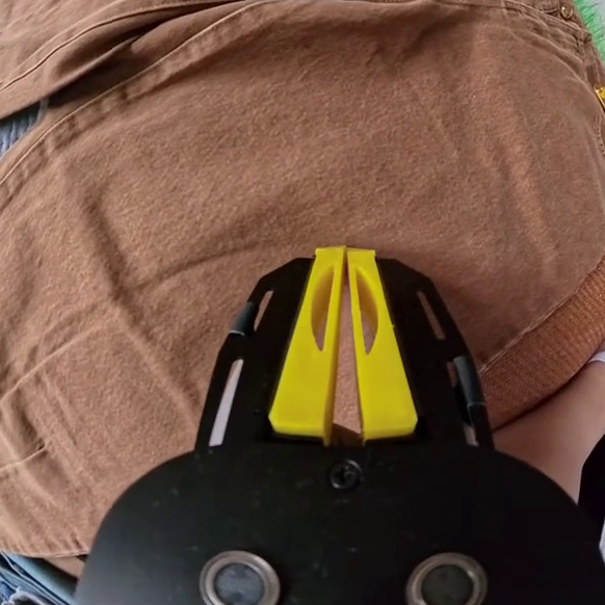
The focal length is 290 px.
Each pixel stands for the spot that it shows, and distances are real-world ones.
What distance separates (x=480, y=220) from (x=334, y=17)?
325 millimetres

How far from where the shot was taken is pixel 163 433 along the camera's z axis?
0.335 metres

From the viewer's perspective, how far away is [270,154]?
0.304m

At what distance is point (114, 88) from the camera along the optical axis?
0.851 ft

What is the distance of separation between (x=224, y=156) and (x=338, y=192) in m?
0.138

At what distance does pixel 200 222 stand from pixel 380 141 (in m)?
0.237

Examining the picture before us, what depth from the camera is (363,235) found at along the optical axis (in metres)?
0.329

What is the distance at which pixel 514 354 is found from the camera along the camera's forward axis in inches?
15.79

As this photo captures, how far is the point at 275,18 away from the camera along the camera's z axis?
0.220 m

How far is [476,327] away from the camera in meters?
0.369

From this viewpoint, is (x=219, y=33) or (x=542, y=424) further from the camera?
(x=542, y=424)

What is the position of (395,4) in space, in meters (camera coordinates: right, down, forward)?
(0.100, -0.358, 0.221)

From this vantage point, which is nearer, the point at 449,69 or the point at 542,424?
the point at 449,69

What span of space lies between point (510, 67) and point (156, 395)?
0.711 meters

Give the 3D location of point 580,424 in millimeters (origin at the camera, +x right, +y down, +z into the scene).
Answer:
(505, 265, 372)

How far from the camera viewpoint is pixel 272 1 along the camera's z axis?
0.213 metres

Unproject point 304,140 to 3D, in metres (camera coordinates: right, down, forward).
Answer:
(-0.002, -0.185, 0.306)

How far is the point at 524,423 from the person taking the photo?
440 mm

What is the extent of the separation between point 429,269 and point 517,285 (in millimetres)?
161

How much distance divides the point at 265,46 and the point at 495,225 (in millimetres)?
385
